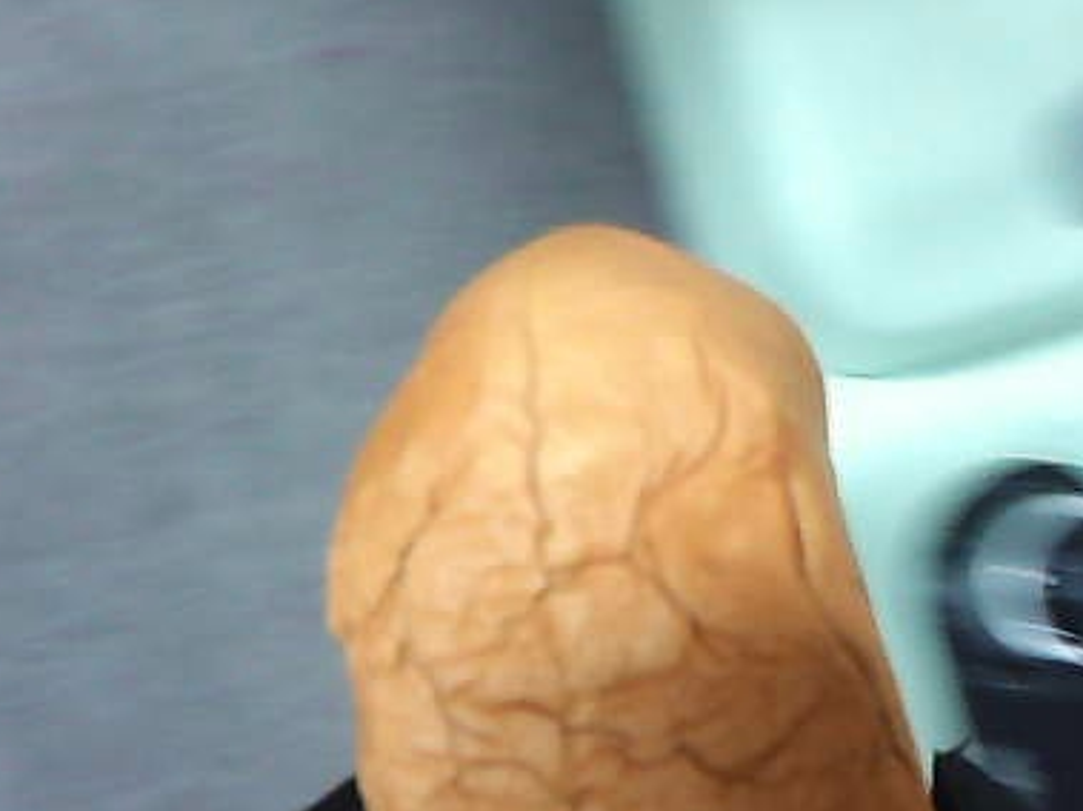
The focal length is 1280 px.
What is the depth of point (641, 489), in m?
0.09
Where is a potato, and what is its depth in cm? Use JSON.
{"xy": [644, 783], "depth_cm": 9.1}
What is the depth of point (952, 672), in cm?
25.4
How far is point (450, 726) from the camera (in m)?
0.09
